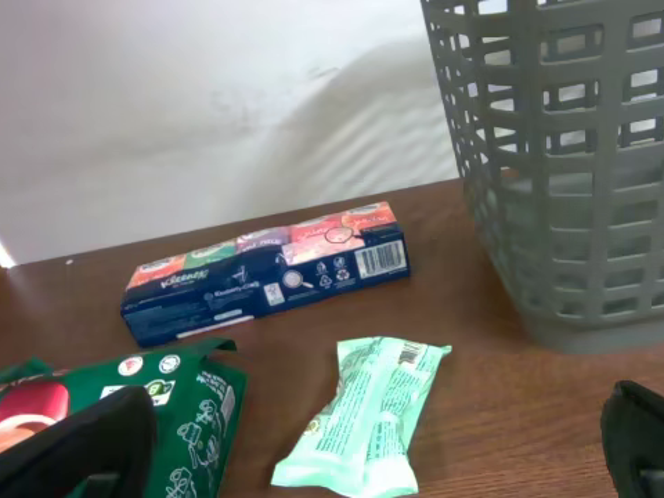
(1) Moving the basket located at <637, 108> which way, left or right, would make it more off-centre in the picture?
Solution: Right.
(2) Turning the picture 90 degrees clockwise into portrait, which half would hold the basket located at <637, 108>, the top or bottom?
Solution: Bottom.
